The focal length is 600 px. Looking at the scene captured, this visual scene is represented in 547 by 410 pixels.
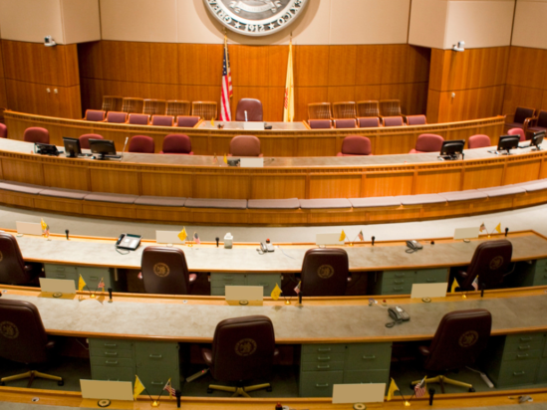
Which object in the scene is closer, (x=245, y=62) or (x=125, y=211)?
(x=125, y=211)

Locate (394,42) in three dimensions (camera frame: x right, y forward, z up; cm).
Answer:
(290, 1452, 393)

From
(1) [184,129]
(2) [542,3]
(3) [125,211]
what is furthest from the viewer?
(2) [542,3]

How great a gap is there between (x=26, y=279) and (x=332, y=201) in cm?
494

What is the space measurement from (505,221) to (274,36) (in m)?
7.02

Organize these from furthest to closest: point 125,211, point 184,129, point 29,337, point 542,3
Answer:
point 542,3, point 184,129, point 125,211, point 29,337

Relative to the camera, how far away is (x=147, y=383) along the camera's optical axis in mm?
5228

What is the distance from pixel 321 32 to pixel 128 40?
4.61 m

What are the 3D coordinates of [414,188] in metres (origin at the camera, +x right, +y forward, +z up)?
(2.34, 10.01, 0.27)

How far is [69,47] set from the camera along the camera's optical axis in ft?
44.9

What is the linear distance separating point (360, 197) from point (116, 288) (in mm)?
4652

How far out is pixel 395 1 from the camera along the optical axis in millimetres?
14170

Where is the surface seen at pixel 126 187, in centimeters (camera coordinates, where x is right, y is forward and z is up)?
(-241, 978, 29)

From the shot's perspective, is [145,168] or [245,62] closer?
[145,168]

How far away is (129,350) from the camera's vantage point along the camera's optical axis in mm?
5057

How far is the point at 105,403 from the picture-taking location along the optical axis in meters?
4.05

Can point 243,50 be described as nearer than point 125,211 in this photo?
No

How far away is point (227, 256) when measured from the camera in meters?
6.54

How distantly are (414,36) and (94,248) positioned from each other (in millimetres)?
10315

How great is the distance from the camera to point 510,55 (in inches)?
571

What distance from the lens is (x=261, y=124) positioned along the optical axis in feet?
40.0

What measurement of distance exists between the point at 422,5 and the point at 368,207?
6668mm

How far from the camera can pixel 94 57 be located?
1458cm
